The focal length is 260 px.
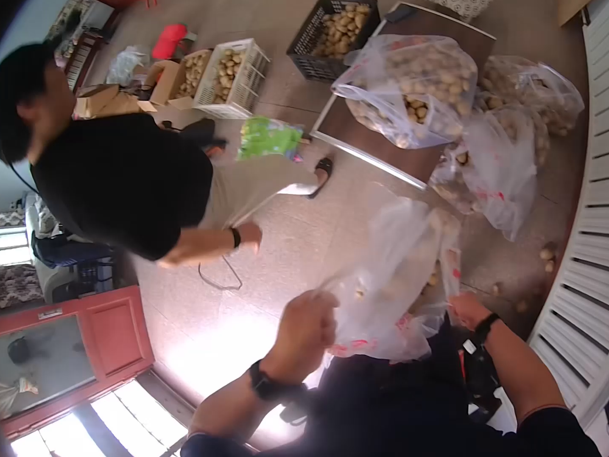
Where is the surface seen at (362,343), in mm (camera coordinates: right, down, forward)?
(85, 180, 372)

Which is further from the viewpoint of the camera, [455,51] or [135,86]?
[135,86]

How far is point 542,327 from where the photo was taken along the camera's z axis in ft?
2.664

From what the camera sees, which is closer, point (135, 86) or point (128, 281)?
point (135, 86)

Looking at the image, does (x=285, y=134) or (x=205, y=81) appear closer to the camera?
(x=285, y=134)

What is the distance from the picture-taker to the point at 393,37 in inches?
32.54

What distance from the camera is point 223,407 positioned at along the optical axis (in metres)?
0.309

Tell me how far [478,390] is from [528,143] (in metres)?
1.274

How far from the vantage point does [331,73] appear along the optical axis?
124.3 centimetres

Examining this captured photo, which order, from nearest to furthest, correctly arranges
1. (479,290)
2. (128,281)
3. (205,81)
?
(479,290)
(205,81)
(128,281)

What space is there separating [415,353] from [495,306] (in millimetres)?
1012

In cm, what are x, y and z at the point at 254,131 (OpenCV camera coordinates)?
(-27.0, -49.7, 127.8)

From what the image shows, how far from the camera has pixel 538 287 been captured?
1022 millimetres

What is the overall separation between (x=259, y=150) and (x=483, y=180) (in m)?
1.020

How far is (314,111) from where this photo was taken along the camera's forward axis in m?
1.398

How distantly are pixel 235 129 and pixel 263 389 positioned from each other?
148.6cm

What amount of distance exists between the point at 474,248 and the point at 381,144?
0.744 metres

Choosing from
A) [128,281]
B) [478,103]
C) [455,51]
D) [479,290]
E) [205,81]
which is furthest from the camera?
[128,281]

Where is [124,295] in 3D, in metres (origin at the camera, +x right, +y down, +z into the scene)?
(-1.914, 0.657, 2.185)

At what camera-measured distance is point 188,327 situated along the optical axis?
1.893 meters

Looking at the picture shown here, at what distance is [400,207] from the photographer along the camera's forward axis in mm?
663

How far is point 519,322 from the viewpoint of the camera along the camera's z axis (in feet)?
3.342

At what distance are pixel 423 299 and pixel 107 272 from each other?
269.6cm
